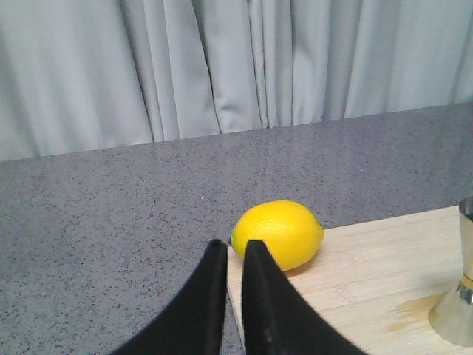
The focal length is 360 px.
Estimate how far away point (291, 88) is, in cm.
69.3
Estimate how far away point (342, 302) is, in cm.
32.9
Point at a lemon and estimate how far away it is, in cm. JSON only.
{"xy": [278, 234], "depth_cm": 33.1}
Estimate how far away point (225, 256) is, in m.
0.100
